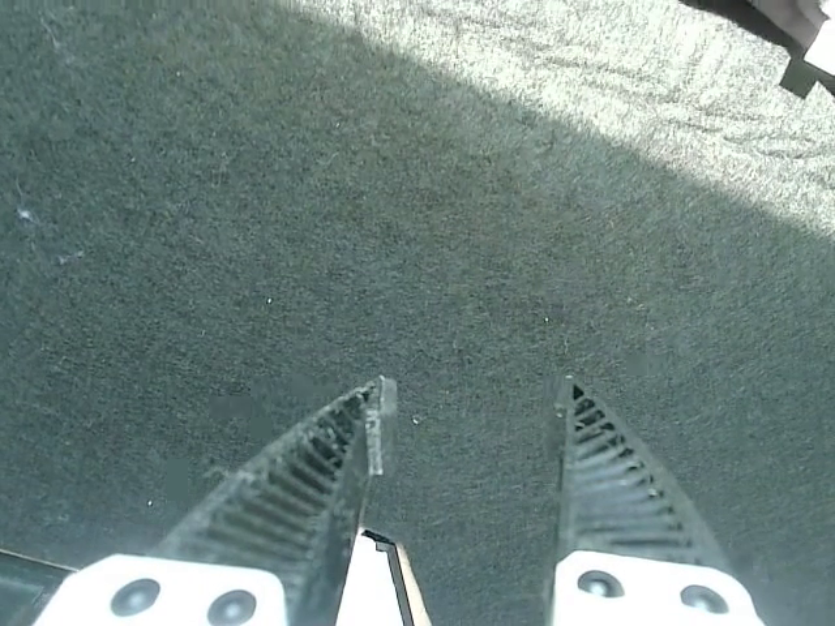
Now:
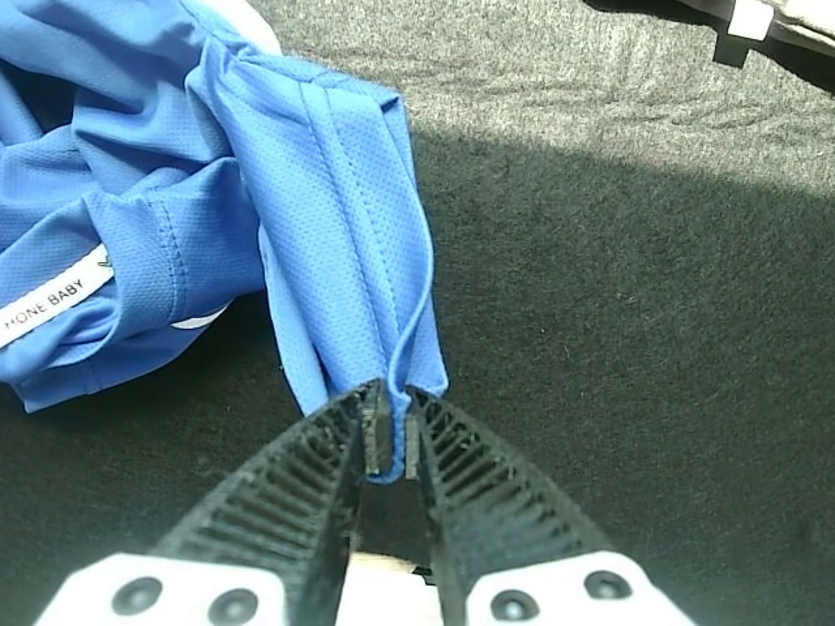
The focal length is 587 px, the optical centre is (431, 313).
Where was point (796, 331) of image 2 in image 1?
[787, 372]
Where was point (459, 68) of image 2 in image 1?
[526, 27]
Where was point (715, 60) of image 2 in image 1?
[781, 84]
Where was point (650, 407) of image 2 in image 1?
[632, 416]
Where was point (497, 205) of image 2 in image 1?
[532, 181]
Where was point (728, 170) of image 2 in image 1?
[765, 199]
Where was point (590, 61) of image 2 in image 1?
[660, 54]
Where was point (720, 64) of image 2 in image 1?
[785, 90]
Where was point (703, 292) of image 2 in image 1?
[711, 315]
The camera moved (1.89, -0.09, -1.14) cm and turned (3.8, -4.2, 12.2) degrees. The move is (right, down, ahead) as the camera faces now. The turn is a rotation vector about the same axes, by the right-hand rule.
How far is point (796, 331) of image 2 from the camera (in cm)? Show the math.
Same point in image 1: (787, 372)
Lens distortion: small
With the camera's turn undone = (787, 372) rotated by (-3.8, 4.2, -12.2) degrees = (859, 329)
Parallax in x = 859 - 796 = 63 px
Pixels from centre = 859 - 431 = 428 px
Depth = (focal length * move right - pixels from centre * move ahead) / parallax = (587 * 1.89 - 428 * (-1.14)) / 63 = (1109.43 - (-487.92)) / 63 = 1597.35 / 63 = 25.4 cm
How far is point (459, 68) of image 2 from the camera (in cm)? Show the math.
Same point in image 1: (526, 27)
Lens distortion: small
With the camera's turn undone = (526, 27) rotated by (-3.8, 4.2, -12.2) degrees = (509, 53)
Parallax in x = 509 - 459 = 50 px
Pixels from centre = 509 - 431 = 78 px
Depth = (focal length * move right - pixels from centre * move ahead) / parallax = (587 * 1.89 - 78 * (-1.14)) / 50 = (1109.43 - (-88.92)) / 50 = 1198.35 / 50 = 24.0 cm
